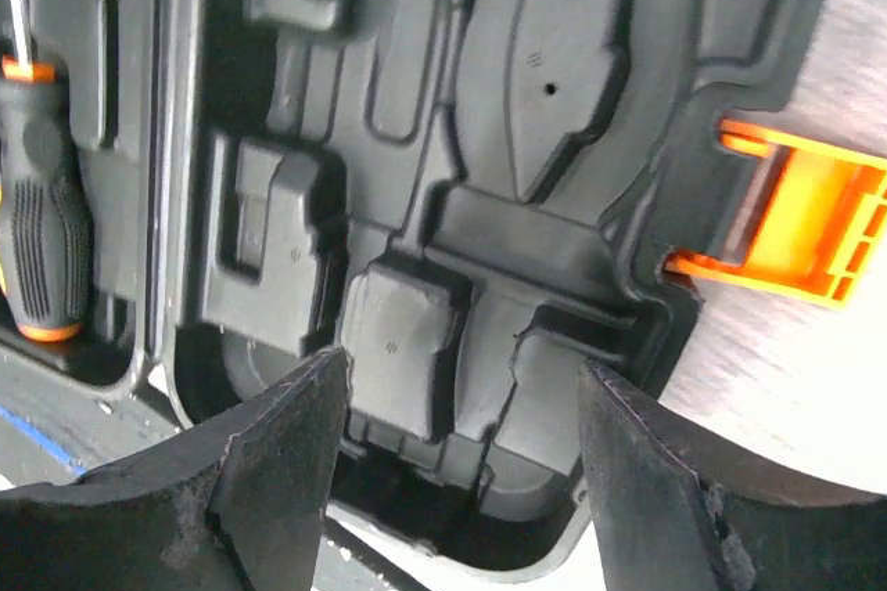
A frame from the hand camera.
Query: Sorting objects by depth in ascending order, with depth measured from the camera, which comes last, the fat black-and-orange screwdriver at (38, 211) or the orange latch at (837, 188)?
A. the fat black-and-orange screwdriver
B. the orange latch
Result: A
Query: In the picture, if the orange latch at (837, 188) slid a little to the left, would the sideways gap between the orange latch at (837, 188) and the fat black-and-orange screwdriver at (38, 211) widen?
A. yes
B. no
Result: B
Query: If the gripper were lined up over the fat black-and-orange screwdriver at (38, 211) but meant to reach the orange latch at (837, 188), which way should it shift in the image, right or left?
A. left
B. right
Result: B
